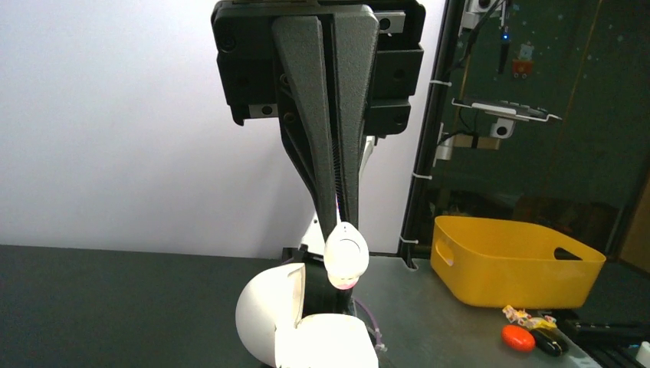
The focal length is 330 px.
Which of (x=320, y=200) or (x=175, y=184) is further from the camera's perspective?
(x=175, y=184)

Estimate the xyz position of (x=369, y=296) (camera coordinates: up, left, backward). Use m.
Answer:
(-0.210, -0.079, -0.638)

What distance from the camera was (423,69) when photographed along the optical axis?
0.72 m

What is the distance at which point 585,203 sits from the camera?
305.8 centimetres

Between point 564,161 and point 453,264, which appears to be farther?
point 564,161

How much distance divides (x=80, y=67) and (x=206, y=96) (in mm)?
236

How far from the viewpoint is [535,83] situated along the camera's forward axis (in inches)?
105.16

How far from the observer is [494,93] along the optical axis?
8.787 ft

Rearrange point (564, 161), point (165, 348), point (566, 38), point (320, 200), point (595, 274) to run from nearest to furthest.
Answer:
point (320, 200), point (165, 348), point (595, 274), point (566, 38), point (564, 161)

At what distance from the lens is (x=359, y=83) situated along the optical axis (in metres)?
0.14

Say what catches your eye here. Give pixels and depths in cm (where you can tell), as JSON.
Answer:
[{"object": "white earbud", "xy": [346, 257], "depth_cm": 11.3}, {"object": "charging case", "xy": [267, 314]}]

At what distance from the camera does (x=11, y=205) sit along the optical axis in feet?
2.23

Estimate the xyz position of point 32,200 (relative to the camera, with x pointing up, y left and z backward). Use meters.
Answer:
(-0.029, 0.610, -0.681)

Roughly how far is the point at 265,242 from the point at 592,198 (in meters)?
3.45

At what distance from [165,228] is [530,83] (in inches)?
115.05

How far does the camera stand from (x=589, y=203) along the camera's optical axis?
306.2 centimetres

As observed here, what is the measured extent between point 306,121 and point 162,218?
0.70 meters

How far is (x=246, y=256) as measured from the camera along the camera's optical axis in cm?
77.8
